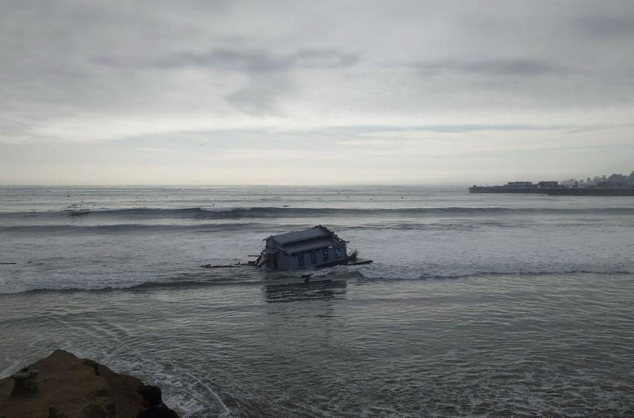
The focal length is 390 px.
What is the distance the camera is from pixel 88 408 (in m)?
6.02

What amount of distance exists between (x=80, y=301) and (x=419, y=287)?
15791mm

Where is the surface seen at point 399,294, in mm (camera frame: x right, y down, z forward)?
(3761, 3927, 17734)

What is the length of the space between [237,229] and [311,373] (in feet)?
122

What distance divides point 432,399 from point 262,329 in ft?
21.3

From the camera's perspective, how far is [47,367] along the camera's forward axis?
7.64 metres

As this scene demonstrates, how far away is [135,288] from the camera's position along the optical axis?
19781 mm

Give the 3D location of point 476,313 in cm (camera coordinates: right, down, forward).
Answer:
(602, 397, 1464)

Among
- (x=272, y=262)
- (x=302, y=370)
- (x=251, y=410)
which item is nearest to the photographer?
(x=251, y=410)

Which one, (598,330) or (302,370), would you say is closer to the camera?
(302,370)

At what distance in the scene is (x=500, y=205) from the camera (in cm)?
7794

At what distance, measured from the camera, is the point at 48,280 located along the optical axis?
21.0m

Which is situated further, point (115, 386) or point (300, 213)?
point (300, 213)

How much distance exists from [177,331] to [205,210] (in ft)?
181

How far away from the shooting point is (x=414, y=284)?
19.7 m

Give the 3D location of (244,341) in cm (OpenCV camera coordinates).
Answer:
(-231, 420, 1227)

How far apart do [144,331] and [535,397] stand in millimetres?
11881

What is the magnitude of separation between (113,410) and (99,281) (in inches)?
660

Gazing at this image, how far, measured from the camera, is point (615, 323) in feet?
43.9

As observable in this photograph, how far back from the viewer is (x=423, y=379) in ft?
31.7

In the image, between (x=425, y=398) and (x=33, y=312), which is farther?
(x=33, y=312)

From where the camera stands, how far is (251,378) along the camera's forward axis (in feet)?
32.2

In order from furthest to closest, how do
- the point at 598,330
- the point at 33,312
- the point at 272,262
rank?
the point at 272,262, the point at 33,312, the point at 598,330
